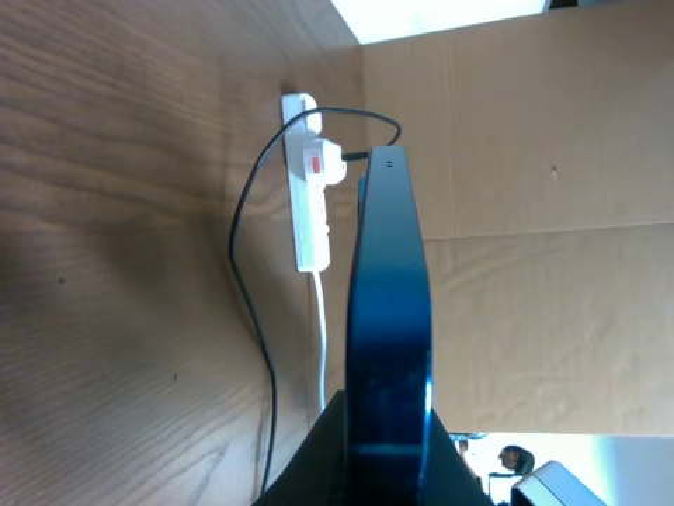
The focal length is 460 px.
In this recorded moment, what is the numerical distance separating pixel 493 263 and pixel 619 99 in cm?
37.5

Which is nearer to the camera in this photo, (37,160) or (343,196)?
(37,160)

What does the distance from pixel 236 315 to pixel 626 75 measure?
0.788 meters

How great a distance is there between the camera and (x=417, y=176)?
0.921m

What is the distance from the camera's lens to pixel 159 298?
31.6cm

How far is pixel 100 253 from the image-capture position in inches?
10.67

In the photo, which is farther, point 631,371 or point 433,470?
point 631,371

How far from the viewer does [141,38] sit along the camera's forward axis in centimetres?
31.2

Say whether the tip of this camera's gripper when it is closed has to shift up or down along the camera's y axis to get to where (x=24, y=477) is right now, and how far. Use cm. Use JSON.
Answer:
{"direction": "down", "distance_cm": 6.8}

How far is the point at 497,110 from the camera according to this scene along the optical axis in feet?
2.778

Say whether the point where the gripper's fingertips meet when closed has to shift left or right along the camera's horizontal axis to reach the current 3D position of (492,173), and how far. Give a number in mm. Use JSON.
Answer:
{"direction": "right", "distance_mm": 295}

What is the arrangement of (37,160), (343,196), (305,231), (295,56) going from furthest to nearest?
(343,196)
(295,56)
(305,231)
(37,160)

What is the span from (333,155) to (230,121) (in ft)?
0.451

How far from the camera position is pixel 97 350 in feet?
0.870

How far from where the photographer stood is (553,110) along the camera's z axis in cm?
80.9

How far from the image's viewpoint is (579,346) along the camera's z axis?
0.843 m

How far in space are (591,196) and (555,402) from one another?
1.361ft

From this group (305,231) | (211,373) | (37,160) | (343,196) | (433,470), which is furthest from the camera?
(343,196)

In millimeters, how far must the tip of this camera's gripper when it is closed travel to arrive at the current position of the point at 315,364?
499

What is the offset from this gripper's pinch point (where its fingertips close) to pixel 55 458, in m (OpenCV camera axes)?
(-0.146, 0.067, 0.142)

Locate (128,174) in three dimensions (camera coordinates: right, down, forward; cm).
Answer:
(-12.7, -4.8, 29.6)

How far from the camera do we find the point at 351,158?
0.548 meters

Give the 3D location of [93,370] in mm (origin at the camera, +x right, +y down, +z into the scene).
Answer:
(-131, 64, 261)

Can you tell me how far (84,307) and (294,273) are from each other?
0.963 feet

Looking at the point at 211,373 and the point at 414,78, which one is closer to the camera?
the point at 211,373

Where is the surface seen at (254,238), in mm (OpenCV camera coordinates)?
(-77, -14, 450)

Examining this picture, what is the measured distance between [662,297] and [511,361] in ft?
0.999
